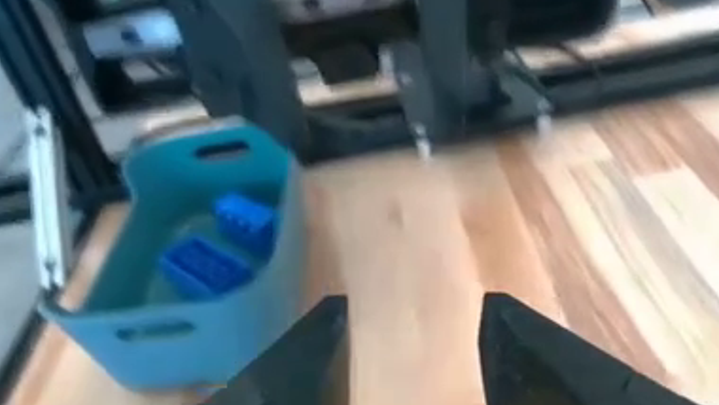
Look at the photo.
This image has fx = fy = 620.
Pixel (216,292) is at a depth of 15.0 inches.
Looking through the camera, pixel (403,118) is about 22.2 inches away.
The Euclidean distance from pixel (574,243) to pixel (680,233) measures 2.7 inches.
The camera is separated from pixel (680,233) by 15.9 inches.
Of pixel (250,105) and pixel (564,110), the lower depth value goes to pixel (250,105).
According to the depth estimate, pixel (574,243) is 16.4 inches from the camera.
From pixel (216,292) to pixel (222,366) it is 1.8 inches.
